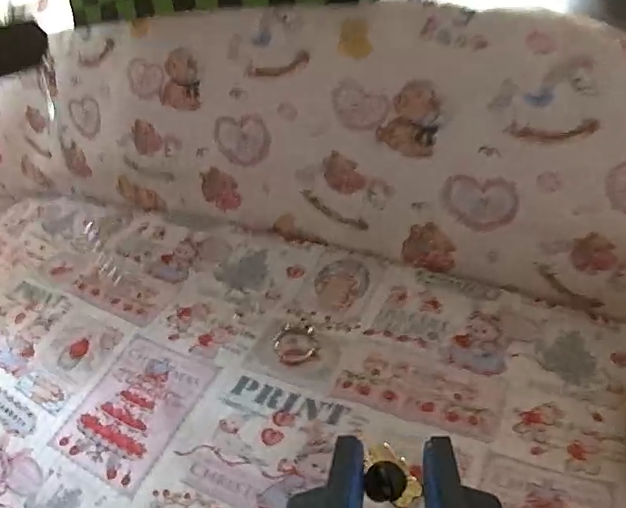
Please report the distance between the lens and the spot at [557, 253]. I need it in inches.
8.8
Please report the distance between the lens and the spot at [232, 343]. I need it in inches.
9.2
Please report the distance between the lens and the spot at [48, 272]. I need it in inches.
11.5
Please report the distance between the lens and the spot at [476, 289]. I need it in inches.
9.8
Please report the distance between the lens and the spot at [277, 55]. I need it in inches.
9.1
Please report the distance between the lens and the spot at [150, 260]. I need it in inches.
11.5
